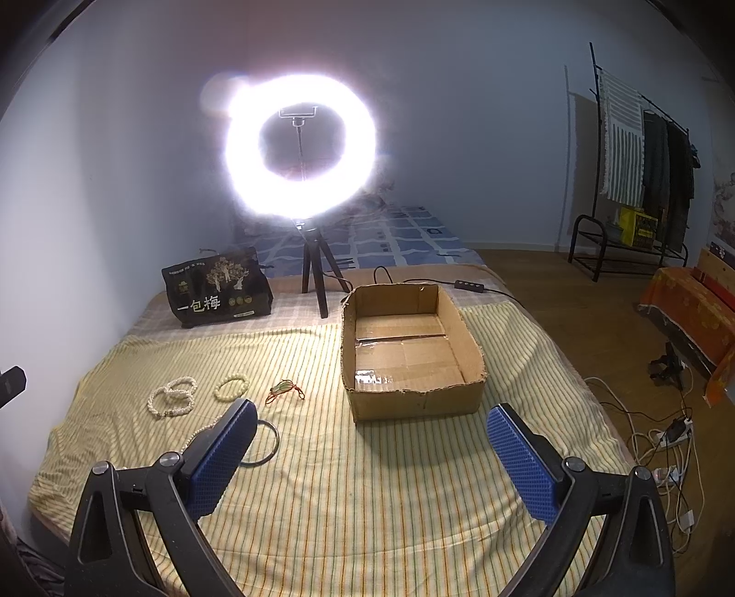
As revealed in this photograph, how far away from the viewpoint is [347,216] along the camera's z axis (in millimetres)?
1274

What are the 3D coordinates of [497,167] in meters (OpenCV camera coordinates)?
(0.865, -1.032, 1.582)

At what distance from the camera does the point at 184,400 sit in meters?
0.374

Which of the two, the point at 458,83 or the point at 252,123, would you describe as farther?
the point at 458,83

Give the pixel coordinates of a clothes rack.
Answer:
(643, 160)

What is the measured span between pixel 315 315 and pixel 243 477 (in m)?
0.365

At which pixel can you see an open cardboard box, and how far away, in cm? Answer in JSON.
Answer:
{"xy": [408, 348], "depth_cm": 45.6}

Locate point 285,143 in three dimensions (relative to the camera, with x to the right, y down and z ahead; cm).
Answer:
(-15.9, -33.0, 44.0)

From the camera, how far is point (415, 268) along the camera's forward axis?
75.4 centimetres

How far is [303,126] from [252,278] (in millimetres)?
322

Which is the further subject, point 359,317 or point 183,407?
point 359,317

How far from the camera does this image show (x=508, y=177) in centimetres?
161.4

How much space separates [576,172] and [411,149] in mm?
1319

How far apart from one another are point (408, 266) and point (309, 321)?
0.347 metres

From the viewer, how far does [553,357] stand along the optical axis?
40.7 centimetres

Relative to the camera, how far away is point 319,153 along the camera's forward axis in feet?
1.498

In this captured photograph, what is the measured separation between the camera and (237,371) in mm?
435

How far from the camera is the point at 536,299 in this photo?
49.82 inches

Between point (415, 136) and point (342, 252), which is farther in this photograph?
point (415, 136)
